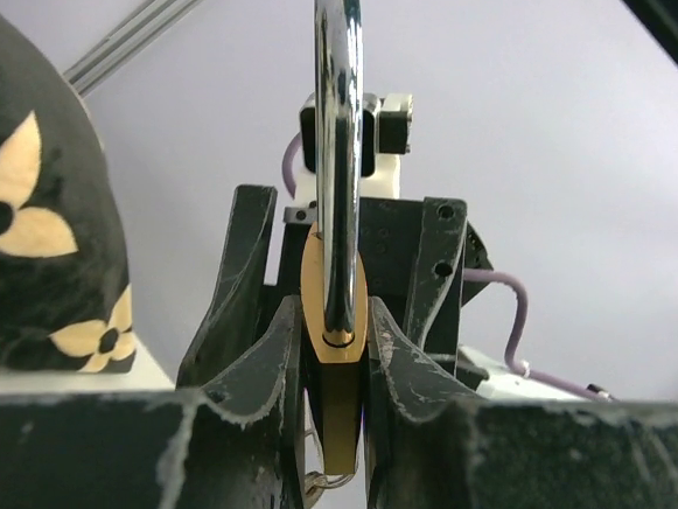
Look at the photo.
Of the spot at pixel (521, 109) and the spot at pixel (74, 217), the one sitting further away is the spot at pixel (521, 109).
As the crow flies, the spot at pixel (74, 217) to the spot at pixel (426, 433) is 0.46 m.
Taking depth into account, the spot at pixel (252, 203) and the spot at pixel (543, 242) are 0.57 m apart.
